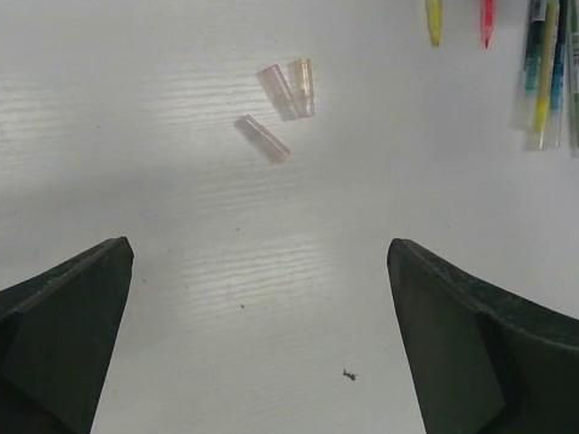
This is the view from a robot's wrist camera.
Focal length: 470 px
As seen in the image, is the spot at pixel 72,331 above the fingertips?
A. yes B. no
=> B
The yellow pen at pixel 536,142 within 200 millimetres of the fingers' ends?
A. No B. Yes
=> A
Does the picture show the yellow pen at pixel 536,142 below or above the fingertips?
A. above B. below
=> A
